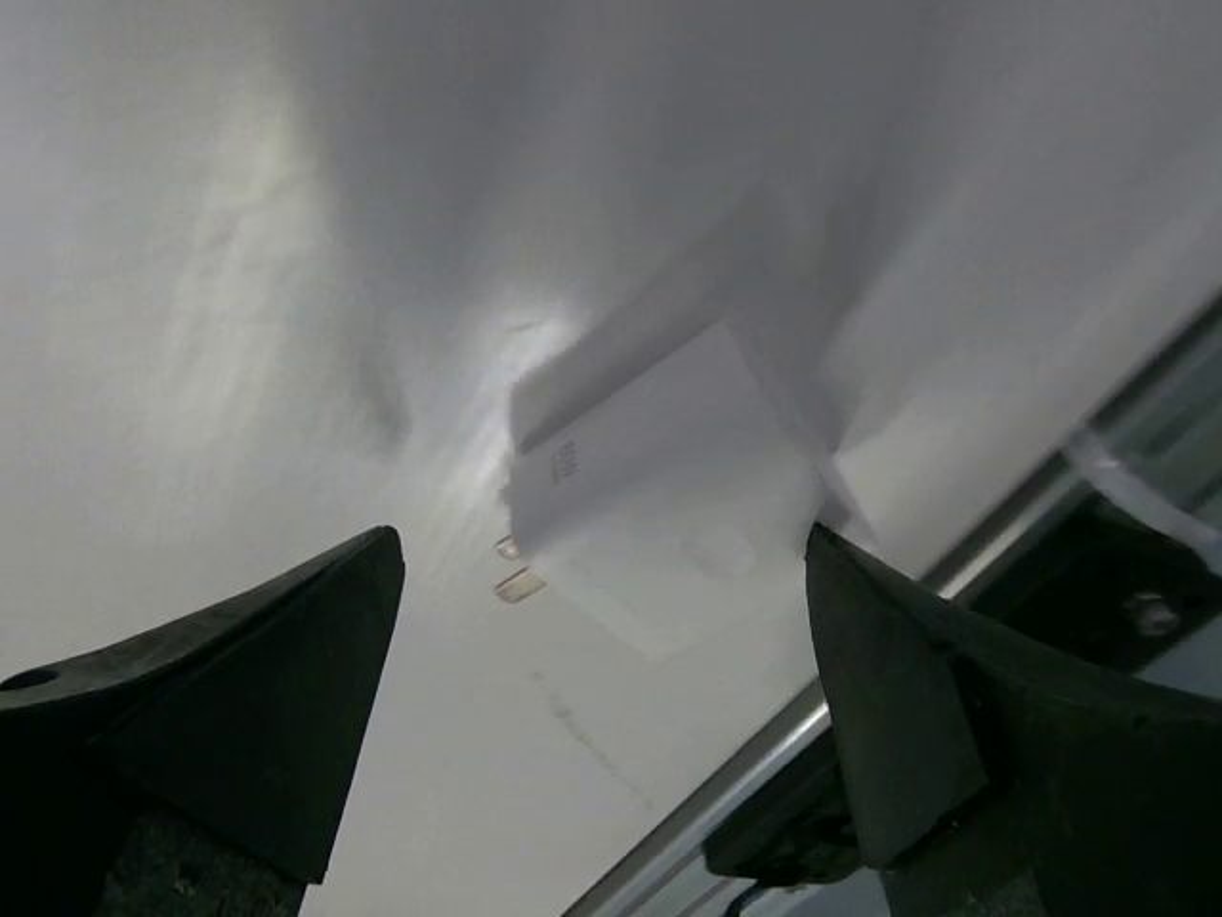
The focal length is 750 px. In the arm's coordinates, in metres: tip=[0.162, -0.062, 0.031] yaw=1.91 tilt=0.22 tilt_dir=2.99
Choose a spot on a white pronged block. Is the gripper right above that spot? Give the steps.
White pronged block: at (648, 486)
Spot straight below the gripper: (599, 547)
Offset right in the image ≈ 0.009 m
Offset up in the image ≈ 0.017 m
Image right, in the arm's axes = (cos(yaw), sin(yaw)) = (cos(1.91), sin(1.91)) = (-0.333, 0.943)
Image up, in the arm's axes = (-sin(yaw), cos(yaw)) = (-0.943, -0.333)
Move = offset right · image right + offset up · image up = 0.009 · (-0.333, 0.943) + 0.017 · (-0.943, -0.333) = (-0.019, 0.003) m
Target = tip + move = (0.162, -0.062) + (-0.019, 0.003) = (0.143, -0.059) m
Distance to move = √((-0.019)² + 0.003²) = 0.019 m
Lined up (within 0.02 m)? 0.019 < 0.02, so yes
